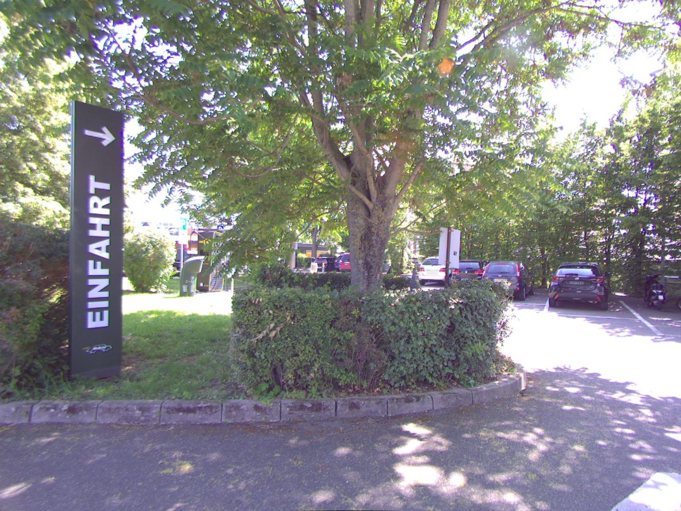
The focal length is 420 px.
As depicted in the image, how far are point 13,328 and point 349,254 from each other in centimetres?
424

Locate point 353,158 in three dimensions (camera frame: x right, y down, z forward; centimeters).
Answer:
(20, -139, 627)

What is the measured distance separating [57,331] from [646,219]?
16.6 metres

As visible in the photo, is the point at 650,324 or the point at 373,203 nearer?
the point at 373,203

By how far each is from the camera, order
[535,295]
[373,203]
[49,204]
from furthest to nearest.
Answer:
[535,295]
[49,204]
[373,203]

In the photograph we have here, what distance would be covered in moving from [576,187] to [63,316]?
1960 cm

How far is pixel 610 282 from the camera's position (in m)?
16.8

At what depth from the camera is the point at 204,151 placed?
4.31 meters

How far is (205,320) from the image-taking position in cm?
826

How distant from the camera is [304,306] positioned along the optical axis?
12.8ft

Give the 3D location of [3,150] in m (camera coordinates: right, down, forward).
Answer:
(-10.09, -3.02, 12.86)

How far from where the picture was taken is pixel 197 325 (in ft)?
25.3

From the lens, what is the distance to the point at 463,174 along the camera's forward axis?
5401 millimetres

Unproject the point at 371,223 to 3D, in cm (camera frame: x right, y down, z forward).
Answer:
(49, -47, 646)

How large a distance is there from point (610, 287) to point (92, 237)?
18.6 meters

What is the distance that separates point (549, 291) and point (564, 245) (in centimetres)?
545

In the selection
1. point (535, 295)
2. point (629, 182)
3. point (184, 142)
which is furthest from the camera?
point (535, 295)

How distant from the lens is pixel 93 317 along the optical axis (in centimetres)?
462

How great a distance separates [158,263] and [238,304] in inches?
486

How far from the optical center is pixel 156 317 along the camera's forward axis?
28.1 feet

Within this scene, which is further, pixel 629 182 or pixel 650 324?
pixel 629 182

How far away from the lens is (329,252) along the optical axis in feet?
154

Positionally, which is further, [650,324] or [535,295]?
[535,295]
